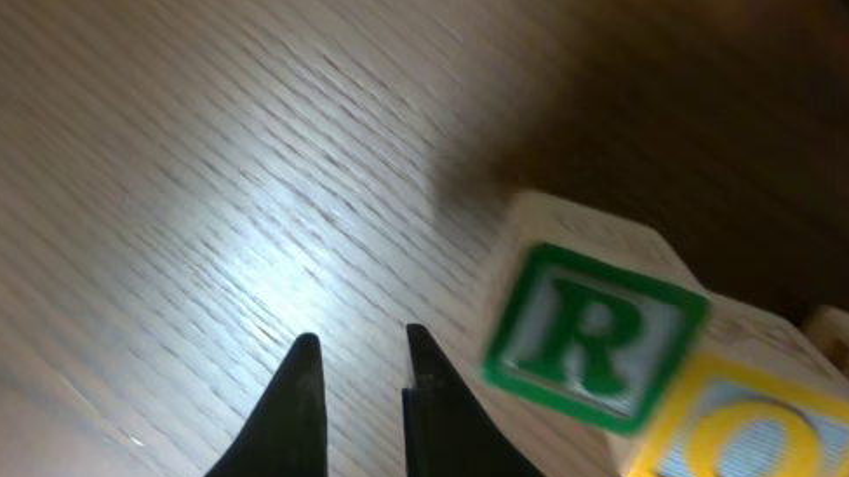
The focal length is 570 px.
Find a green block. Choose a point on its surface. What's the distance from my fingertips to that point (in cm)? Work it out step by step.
Where the fingertips would meet: pixel (344, 377), depth ≈ 9.5 cm
Green block: pixel (592, 338), depth ≈ 8.7 cm
Forward = object depth - fingertip depth = 8.7 - 9.5 = -0.8 cm
Right of the fingertips ≈ 3.8 cm
Down from the fingertips ≈ -0.9 cm
Total distance = √(forward² + right² + down²) = √((-0.8)² + 3.8² + (-0.9)²) = 4.0 cm
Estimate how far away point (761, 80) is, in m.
0.104
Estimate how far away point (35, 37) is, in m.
0.139
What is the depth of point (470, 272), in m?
0.127
